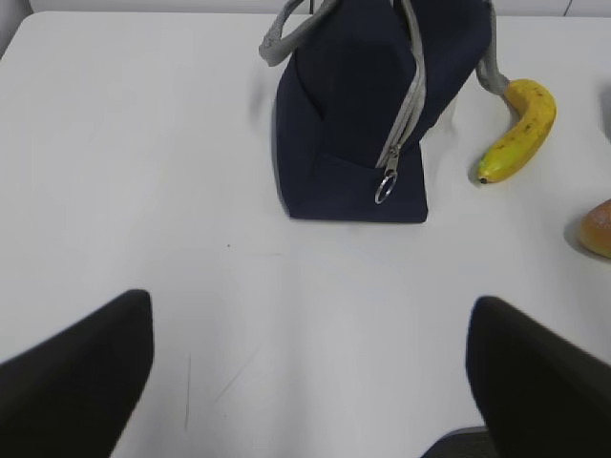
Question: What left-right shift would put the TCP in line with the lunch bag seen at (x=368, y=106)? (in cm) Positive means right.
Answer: 4.5

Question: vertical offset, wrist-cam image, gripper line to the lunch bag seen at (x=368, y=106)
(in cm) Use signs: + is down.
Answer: -1.9

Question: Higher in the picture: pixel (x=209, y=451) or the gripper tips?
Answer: the gripper tips

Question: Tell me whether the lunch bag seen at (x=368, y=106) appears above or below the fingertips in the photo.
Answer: above

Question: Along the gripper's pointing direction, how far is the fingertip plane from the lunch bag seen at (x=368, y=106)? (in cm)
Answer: 27.0

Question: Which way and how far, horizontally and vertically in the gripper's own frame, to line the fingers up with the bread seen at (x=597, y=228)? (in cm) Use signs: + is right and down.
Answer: 26.7, 9.8

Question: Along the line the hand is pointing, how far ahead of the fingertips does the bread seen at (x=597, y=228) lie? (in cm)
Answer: 30.7

